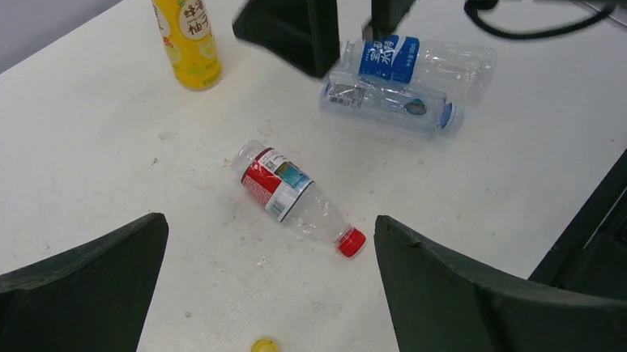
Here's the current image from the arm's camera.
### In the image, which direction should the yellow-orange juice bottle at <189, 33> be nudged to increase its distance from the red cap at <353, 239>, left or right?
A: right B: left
B

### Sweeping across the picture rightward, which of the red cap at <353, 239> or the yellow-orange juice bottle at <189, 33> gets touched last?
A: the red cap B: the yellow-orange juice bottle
A

